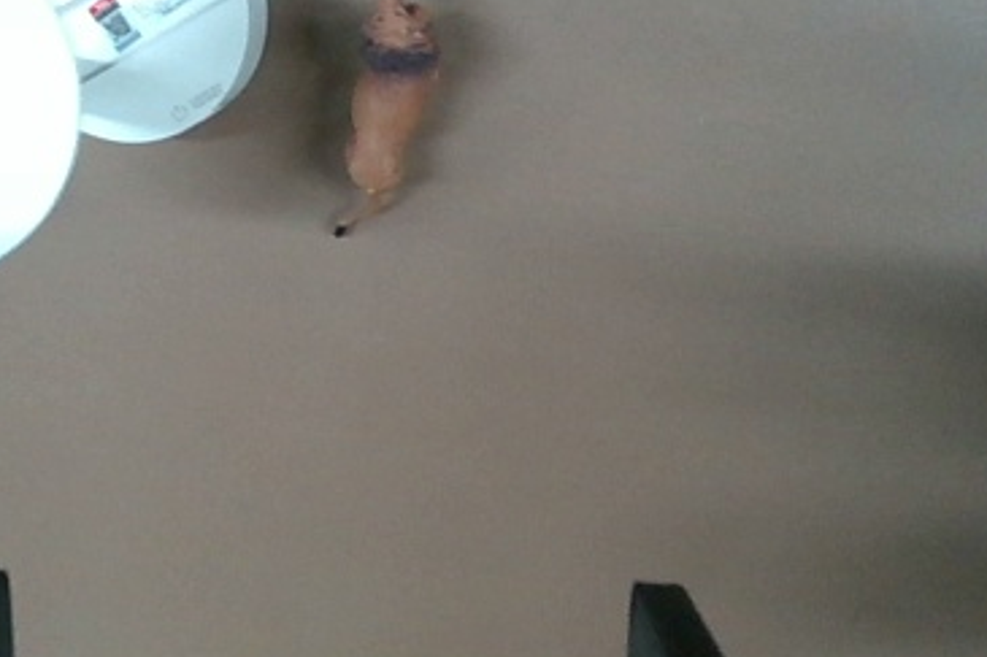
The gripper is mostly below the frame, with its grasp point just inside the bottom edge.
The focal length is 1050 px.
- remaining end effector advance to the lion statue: 28.8 centimeters
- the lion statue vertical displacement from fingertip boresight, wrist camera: up by 9.9 centimeters
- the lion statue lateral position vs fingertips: right by 0.9 centimeters
